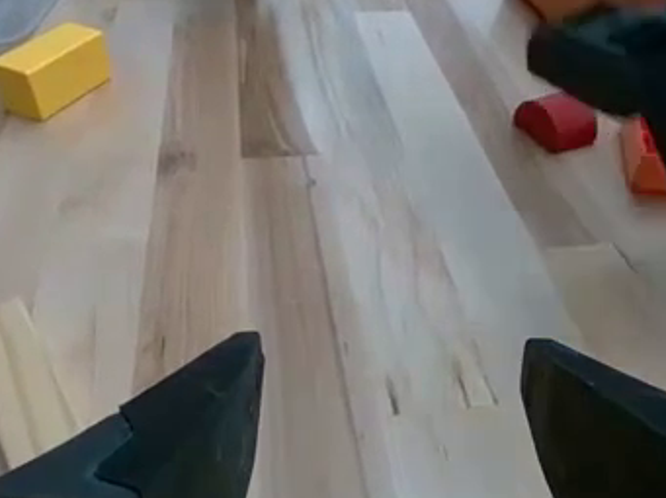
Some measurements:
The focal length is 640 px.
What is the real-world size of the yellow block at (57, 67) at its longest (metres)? Around 0.066 metres
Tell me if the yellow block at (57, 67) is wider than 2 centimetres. Yes
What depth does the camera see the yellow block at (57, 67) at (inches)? Around 13.9 inches
